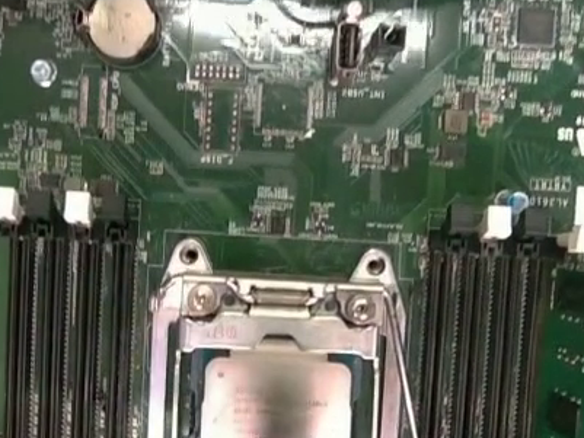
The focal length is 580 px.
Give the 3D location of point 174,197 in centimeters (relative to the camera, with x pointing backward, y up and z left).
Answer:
(-17.2, 0.6, 3.5)

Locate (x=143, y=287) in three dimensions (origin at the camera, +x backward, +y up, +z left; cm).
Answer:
(-17.0, -2.0, 4.4)

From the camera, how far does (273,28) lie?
17.4 centimetres

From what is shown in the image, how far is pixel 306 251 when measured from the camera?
17.4 centimetres

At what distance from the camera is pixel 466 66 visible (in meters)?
0.178

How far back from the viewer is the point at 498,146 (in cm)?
17.8

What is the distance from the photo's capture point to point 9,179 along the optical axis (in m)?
0.168

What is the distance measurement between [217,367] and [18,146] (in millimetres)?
89

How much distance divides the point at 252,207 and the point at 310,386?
0.055 m

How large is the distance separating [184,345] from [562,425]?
108 mm

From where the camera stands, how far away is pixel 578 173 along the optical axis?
180mm

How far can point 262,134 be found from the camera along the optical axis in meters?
0.174

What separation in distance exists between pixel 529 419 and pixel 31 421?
150 mm

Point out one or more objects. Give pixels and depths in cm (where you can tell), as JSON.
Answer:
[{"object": "coin battery", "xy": [121, 26], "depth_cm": 16.5}, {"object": "thin wire locking lever", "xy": [409, 411]}, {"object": "silver cpu cover", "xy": [274, 303], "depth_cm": 16.7}]

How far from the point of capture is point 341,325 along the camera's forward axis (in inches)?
6.62
